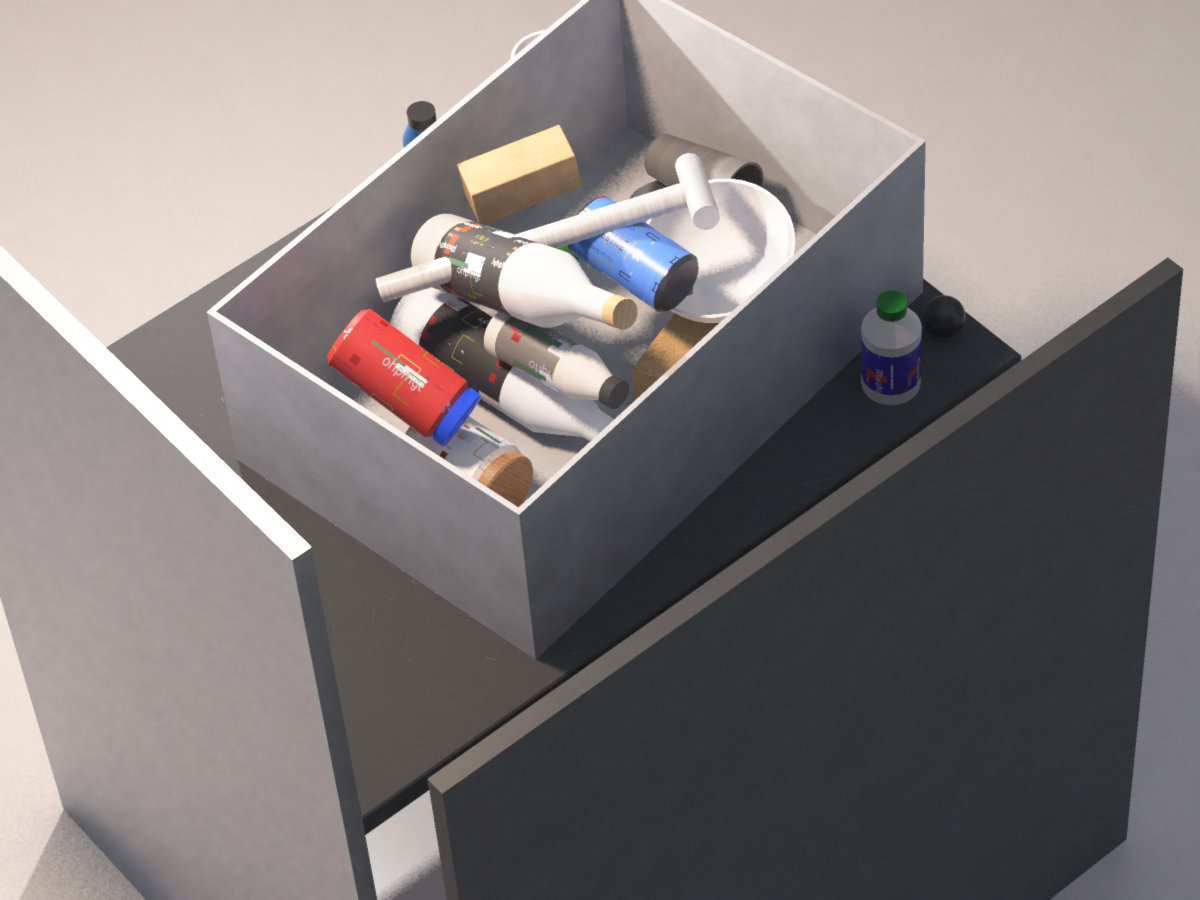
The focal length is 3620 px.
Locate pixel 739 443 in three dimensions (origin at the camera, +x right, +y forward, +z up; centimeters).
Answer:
(13.7, 355.8, 0.6)

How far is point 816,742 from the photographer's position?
3425 mm

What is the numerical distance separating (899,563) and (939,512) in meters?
0.060

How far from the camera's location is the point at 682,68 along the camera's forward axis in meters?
3.751

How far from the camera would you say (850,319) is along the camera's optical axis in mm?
3617

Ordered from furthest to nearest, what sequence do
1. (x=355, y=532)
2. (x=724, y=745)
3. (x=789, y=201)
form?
(x=789, y=201), (x=355, y=532), (x=724, y=745)

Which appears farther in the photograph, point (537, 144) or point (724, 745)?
point (537, 144)

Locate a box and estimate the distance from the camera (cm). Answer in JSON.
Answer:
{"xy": [520, 175], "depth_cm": 357.9}

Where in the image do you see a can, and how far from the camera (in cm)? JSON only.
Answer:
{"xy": [640, 261], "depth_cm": 353.6}

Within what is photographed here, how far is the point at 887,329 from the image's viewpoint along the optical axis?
11.662ft

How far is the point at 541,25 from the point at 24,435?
1698 mm

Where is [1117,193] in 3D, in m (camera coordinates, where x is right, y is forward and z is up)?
(0.674, 4.720, 0.334)

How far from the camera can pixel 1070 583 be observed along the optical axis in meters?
3.590

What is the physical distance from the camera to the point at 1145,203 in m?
4.706

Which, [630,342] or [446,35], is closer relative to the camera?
[630,342]

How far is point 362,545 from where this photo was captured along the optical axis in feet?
11.633

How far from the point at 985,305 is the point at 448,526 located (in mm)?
1394

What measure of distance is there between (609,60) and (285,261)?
1.582 ft

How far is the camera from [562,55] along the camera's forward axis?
371.9 cm
